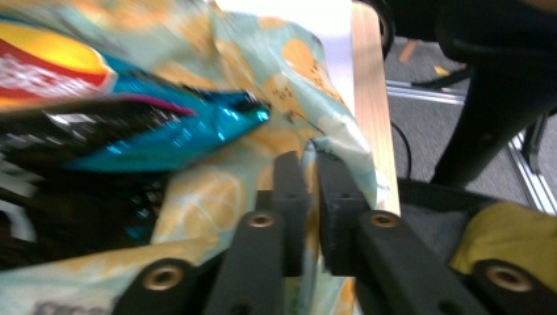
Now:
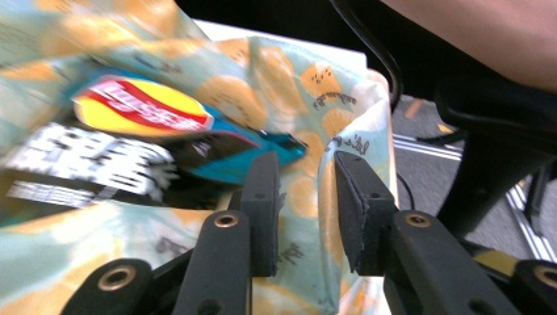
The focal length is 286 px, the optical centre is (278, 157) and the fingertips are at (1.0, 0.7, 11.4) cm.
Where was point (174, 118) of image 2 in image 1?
[48, 80]
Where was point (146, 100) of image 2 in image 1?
[5, 52]
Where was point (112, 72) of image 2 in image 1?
out of view
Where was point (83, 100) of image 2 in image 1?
out of view
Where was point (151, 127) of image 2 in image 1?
[3, 97]
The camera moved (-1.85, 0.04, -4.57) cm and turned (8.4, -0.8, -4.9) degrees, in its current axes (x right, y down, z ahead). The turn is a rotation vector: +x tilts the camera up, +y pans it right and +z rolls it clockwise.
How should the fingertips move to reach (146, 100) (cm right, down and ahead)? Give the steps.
Same point in image 1: (5, 52)
Lens distortion: small
Without the rotation = (5, 52) rotated by (-8.4, 0.8, 4.9) degrees = (32, 77)
Parallax in x = 32 - 146 = -114 px
Pixels from centre = 32 - 278 = -246 px
Depth = (focal length * move right - pixels from centre * move ahead) / parallax = (286 * (-1.85) - (-246) * (-4.57)) / (-114) = (-529.1 - 1124.22) / (-114) = -1653.32 / (-114) = 14.5 cm
Right of the camera = (x - centre x) * depth / focal length = (146 - 278) * 14.5 / 286 = -6.7 cm
Down from the camera = (y - centre y) * depth / focal length = (100 - 157) * 14.5 / 286 = -2.9 cm
From the fingertips = (right, down, depth) - fingertips = (-6.7, -2.9, 14.5) - (1.0, 0.7, 11.4) = (-7.7, -3.6, 3.1) cm
Would the fingertips close on that exact spot? no
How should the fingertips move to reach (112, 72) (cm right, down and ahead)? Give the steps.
Same point in image 1: out of view, so can't triangulate
Estimated depth ≈ 16.1 cm
Right of the camera ≈ -9.5 cm
Down from the camera ≈ -4.8 cm
From the fingertips = (right, down, depth) - fingertips = (-9.5, -4.8, 16.1) - (1.0, 0.7, 11.4) = (-10.5, -5.5, 4.7) cm
Would the fingertips close on that exact spot? no
